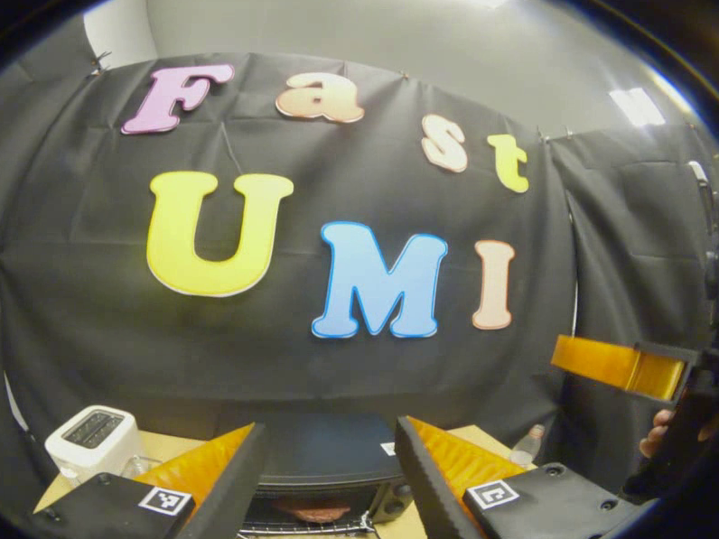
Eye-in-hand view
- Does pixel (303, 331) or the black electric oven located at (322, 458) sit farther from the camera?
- Pixel (303, 331)
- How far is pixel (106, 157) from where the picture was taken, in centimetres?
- About 51 centimetres
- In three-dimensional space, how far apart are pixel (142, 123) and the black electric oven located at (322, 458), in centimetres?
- About 103 centimetres
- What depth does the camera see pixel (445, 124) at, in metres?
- About 0.87 metres
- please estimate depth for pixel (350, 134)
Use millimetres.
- About 748 millimetres
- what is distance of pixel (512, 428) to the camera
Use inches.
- About 32 inches
